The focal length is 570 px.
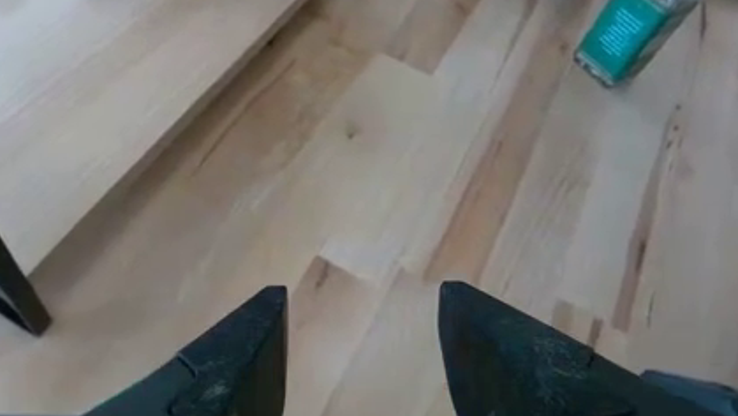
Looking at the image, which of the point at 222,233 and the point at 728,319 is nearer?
the point at 222,233

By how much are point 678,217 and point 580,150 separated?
0.077 meters

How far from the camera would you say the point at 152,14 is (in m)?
0.333

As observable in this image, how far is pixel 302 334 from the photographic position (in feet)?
0.957

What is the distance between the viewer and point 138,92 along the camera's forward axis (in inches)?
11.71

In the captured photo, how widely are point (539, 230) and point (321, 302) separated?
0.152 meters

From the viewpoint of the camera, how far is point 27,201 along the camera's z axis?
245 millimetres

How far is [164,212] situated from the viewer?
0.311m

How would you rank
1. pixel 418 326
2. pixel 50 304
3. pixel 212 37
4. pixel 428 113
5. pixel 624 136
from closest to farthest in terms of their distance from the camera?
pixel 50 304, pixel 418 326, pixel 212 37, pixel 428 113, pixel 624 136

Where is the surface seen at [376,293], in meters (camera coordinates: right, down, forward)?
(0.003, 0.047, 0.316)

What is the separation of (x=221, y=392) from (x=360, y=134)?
325 mm

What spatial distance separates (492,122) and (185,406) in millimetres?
382

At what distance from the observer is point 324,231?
330 mm

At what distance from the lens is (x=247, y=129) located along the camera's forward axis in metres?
0.360

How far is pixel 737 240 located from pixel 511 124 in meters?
0.166

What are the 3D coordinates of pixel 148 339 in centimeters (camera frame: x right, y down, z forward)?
(-10.8, 6.5, 26.9)

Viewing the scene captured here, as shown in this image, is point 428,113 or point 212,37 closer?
point 212,37

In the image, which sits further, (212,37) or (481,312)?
(212,37)

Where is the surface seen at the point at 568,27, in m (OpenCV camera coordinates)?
(0.168, -0.154, 0.508)

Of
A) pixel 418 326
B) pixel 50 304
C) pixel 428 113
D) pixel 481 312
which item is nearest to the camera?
pixel 481 312

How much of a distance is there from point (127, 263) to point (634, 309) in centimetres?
29.2

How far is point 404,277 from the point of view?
0.326 m

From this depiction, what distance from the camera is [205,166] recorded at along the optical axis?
336 mm
